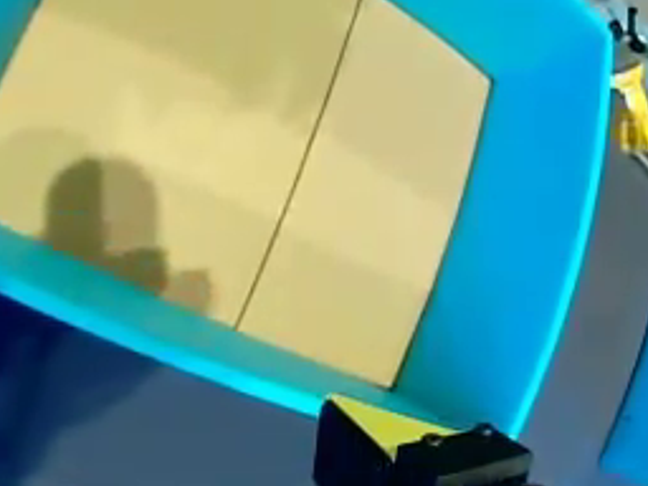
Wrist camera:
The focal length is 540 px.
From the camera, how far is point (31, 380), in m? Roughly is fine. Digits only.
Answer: 0.31
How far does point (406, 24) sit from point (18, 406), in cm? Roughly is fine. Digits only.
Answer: 41
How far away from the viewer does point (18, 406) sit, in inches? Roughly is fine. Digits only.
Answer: 12
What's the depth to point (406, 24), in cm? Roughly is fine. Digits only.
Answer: 41
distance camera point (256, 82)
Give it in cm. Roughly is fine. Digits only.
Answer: 36
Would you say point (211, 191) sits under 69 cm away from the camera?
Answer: yes
